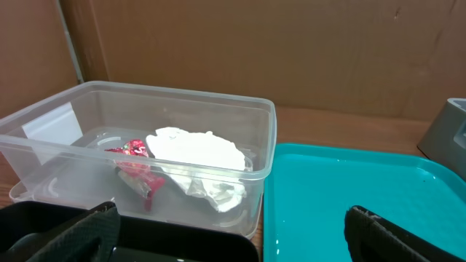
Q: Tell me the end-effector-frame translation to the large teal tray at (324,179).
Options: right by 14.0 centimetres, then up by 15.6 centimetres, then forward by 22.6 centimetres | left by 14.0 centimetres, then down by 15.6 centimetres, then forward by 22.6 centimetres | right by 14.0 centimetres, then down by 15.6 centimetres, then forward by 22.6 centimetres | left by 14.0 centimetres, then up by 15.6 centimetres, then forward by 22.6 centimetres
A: right by 14.0 centimetres, then down by 15.6 centimetres, then forward by 22.6 centimetres
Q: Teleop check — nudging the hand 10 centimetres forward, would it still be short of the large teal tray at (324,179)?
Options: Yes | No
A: Yes
